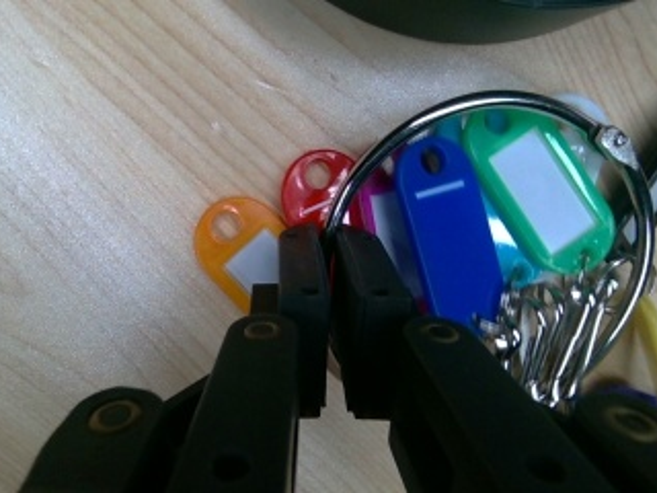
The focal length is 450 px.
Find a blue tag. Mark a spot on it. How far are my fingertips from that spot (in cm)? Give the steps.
Where the fingertips would meet: at (324, 272), depth ≈ 11.2 cm
Blue tag: at (452, 218), depth ≈ 10.8 cm
Ahead = object depth − fingertip depth = 10.8 − 11.2 = -0.4 cm
Right of the fingertips ≈ 3.1 cm
Down from the fingertips ≈ -1.3 cm
Total distance = √(ahead² + right² + down²) = √((-0.4)² + 3.1² + (-1.3)²) = 3.4 cm
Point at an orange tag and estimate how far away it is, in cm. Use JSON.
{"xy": [239, 251], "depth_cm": 11.1}
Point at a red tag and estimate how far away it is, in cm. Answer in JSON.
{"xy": [317, 185], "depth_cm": 11.1}
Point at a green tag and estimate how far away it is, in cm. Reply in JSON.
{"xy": [534, 190], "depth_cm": 11.7}
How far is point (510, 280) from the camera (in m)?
0.120
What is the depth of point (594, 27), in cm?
11.4
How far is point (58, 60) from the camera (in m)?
0.099
